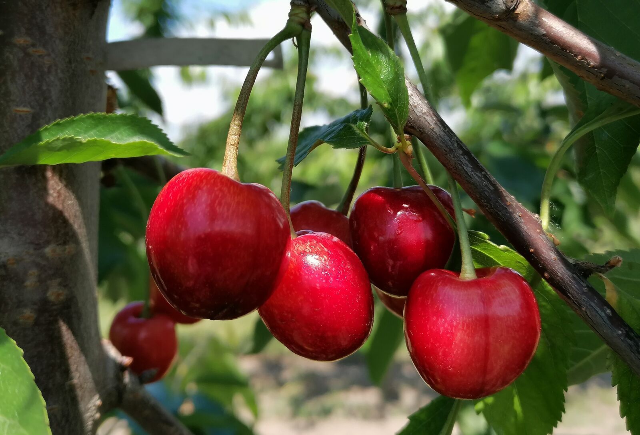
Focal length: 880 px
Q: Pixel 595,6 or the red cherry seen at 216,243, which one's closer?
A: The red cherry seen at 216,243
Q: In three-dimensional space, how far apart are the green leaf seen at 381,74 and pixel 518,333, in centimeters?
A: 5.1 cm
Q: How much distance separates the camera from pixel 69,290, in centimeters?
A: 18.1 cm
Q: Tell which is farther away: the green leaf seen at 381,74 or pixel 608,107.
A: Pixel 608,107
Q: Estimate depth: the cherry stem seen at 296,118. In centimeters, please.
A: 15.5 cm
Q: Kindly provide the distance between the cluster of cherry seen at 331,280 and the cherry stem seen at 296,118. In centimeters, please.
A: 2.9 cm
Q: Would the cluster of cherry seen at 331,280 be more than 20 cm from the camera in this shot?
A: No
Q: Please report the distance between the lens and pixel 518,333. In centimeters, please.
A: 15.3 cm
